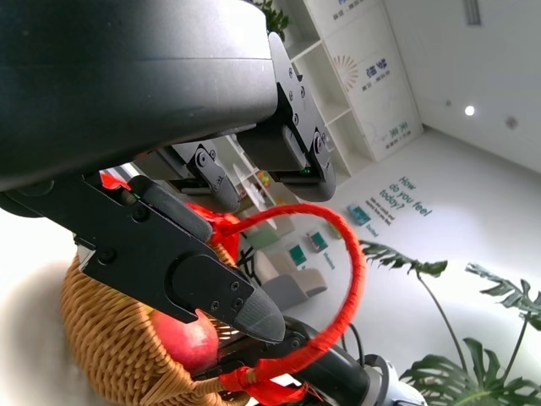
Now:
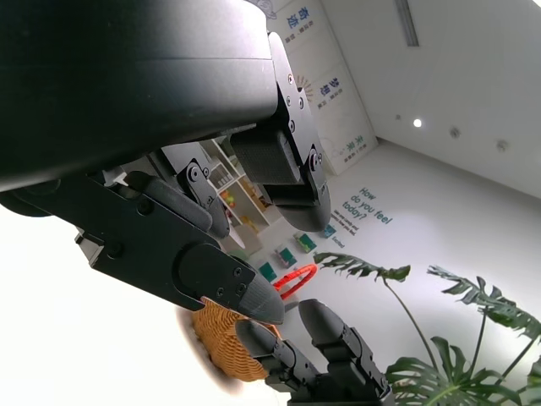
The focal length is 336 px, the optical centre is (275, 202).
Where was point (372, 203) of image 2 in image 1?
[411, 193]
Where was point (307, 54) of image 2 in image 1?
[355, 32]
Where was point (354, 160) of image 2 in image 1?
[396, 147]
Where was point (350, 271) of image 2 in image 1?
[382, 261]
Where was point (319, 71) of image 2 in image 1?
[367, 51]
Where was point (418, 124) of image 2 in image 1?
[471, 112]
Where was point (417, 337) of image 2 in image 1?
[447, 336]
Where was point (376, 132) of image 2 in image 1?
[423, 119]
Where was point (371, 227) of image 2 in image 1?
[408, 217]
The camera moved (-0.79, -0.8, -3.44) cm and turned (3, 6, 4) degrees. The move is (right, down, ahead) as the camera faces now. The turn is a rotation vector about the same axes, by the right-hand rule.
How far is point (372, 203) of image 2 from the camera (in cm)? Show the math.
Match in image 1: (411, 193)
Lens distortion: small
With the camera's turn undone = (411, 193) rotated by (-3, -6, -4) degrees = (371, 203)
Shift in x = 371 - 372 = -1 px, too small to triangulate
Depth: about 367.7 cm
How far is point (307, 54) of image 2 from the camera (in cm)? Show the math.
Match in image 1: (355, 32)
Lens distortion: small
With the camera's turn undone = (355, 32) rotated by (-3, -6, -4) degrees = (306, 52)
Shift in y = 52 - 54 = -2 px, too small to triangulate
Depth: about 360.4 cm
